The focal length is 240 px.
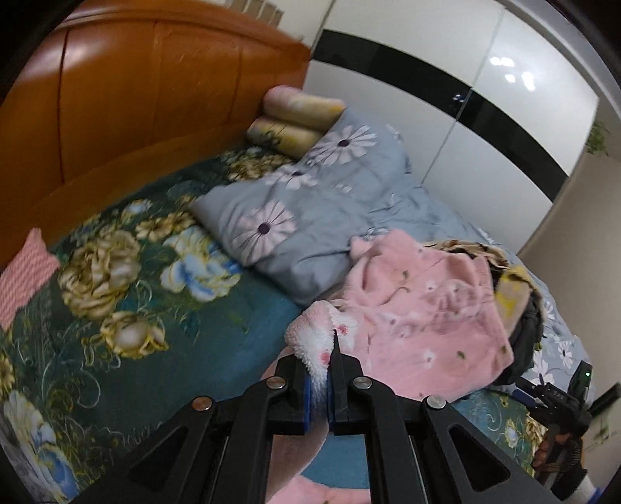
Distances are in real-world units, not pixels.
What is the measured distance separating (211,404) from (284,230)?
419mm

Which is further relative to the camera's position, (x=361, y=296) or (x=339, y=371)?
(x=361, y=296)

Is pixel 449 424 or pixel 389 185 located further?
pixel 389 185

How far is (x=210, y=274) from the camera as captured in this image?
0.42m

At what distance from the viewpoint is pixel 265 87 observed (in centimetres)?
69.2

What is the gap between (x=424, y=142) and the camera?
48.26 inches

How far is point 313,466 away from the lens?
0.24 meters

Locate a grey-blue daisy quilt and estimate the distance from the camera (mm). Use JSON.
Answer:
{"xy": [311, 217], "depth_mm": 502}

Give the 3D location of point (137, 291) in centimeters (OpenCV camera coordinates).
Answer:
(-30.8, 3.7, 33.5)

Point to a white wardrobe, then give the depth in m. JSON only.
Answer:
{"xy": [466, 97], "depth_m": 0.931}

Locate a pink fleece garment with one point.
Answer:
(419, 306)

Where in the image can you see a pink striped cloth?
(23, 275)

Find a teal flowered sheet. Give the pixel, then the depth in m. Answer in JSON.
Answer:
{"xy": [136, 310], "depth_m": 0.313}

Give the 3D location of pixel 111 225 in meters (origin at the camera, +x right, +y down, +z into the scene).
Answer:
(-0.468, -0.105, 0.398)

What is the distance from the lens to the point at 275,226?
0.46 meters

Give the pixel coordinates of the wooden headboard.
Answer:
(136, 97)

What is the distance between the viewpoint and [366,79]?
3.478ft

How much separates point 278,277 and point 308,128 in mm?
657

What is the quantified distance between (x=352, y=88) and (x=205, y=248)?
52.21 inches

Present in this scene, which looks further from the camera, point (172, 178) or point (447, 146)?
point (447, 146)

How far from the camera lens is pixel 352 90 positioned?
1.13 metres

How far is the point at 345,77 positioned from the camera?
1.08m
